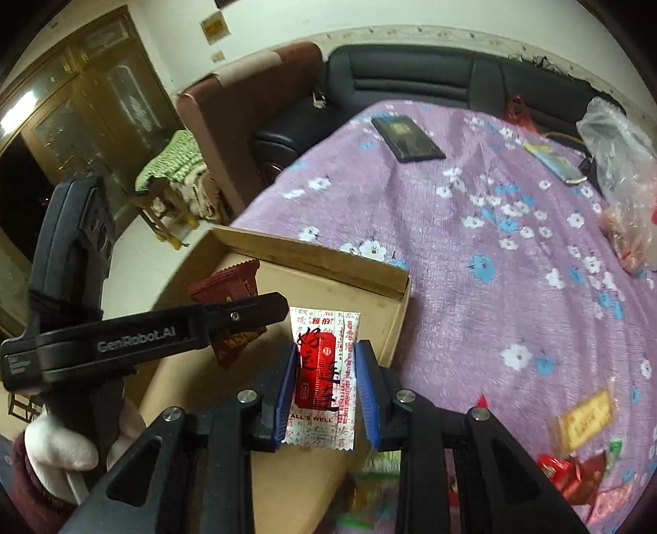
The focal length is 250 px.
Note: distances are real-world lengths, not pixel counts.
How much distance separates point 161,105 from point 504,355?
341.3cm

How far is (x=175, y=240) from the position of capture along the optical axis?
1594 millimetres

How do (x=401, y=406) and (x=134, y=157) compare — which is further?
(x=134, y=157)

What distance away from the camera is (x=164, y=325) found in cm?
7.9

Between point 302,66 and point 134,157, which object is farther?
point 134,157

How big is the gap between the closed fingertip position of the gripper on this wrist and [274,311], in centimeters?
4.2

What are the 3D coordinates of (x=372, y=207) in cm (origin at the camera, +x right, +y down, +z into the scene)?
(5.1, -8.2, 26.2)

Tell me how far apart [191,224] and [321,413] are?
191.2cm

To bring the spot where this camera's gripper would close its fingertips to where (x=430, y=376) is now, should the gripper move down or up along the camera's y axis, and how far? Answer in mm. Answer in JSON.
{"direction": "down", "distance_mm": 32}

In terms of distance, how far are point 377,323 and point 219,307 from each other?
124mm

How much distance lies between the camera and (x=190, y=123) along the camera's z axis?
34.77 inches

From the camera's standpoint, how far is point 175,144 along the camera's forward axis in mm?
1869

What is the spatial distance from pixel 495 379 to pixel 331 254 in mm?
164

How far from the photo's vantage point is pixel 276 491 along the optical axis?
13.7 cm

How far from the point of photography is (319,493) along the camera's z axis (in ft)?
0.44

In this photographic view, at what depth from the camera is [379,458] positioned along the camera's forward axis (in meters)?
0.13

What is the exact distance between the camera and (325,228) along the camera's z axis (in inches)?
10.27

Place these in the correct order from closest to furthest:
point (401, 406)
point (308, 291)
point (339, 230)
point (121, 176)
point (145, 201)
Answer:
point (401, 406), point (308, 291), point (339, 230), point (145, 201), point (121, 176)

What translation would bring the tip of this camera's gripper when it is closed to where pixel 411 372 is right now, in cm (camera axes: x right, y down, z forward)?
(6.3, 3.0, 4.3)

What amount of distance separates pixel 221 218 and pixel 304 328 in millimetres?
1556

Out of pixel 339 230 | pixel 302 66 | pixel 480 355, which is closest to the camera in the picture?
pixel 480 355

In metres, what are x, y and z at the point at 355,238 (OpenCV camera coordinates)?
(0.031, -0.044, 0.245)

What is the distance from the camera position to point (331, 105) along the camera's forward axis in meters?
1.16

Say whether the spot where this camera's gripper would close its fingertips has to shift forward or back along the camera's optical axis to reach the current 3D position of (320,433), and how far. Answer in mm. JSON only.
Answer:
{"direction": "back", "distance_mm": 25}

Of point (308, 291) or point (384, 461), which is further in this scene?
point (308, 291)

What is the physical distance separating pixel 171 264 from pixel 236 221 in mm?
1572

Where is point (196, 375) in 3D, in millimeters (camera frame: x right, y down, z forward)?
(-116, 83, 196)
